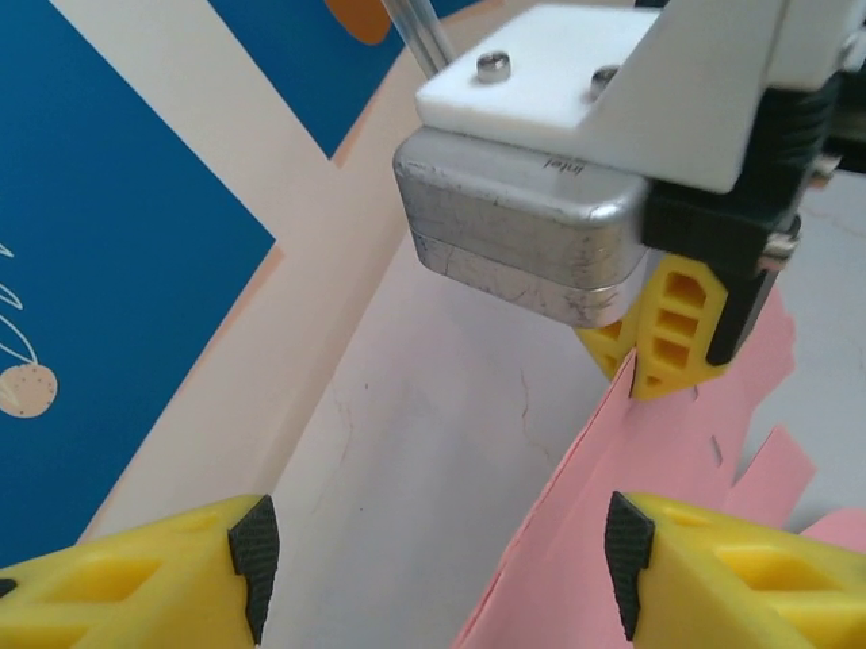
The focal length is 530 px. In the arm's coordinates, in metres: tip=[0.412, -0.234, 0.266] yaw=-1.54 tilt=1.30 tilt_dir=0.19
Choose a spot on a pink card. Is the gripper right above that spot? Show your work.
Pink card: pixel (575, 541)
Spot straight below the gripper: below the image
Error right in the image ≈ -0.001 m
Error up in the image ≈ 0.028 m
Image right, in the arm's axes = (cos(yaw), sin(yaw)) = (cos(-1.54), sin(-1.54)) = (0.031, -1.000)
Image up, in the arm's axes = (-sin(yaw), cos(yaw)) = (1.000, 0.031)
Move = error right × image right + error up × image up = -0.001 × (0.031, -1.000) + 0.028 × (1.000, 0.031) = (0.028, 0.002) m
Goal = tip + move = (0.412, -0.234) + (0.028, 0.002) = (0.440, -0.232) m
Length of the move = √(0.028² + 0.002²) = 0.028 m
Lined up (within 0.02 m)? 0.028 ≥ 0.02, so no
